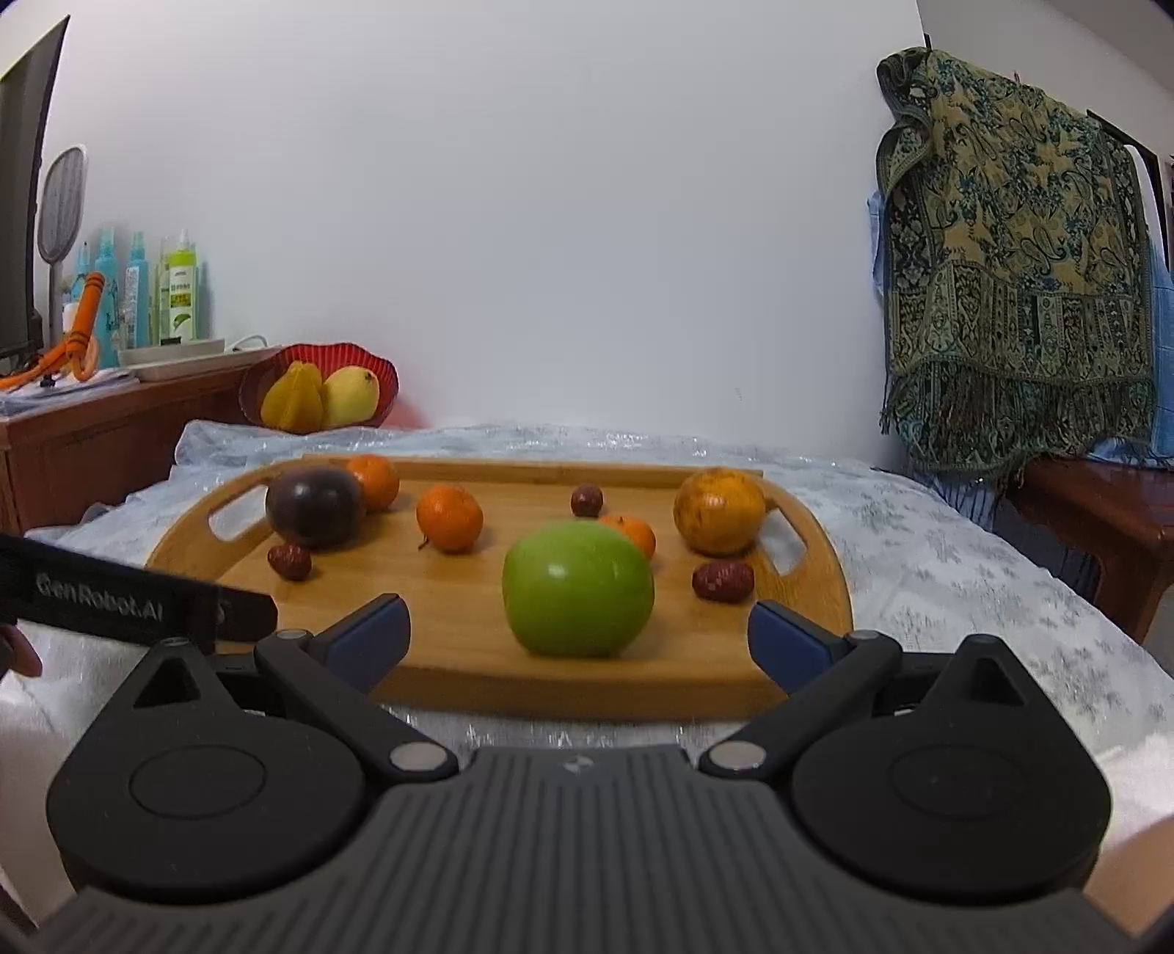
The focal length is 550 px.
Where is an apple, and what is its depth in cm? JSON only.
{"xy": [577, 584], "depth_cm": 18.5}
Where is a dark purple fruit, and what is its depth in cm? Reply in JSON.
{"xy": [315, 501], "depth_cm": 28.1}
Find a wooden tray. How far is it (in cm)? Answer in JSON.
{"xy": [690, 667], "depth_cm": 18.2}
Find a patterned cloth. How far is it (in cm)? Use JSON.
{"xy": [1017, 256], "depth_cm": 54.9}
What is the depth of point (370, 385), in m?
0.600
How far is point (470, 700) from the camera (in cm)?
18.4
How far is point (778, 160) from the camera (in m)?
0.648
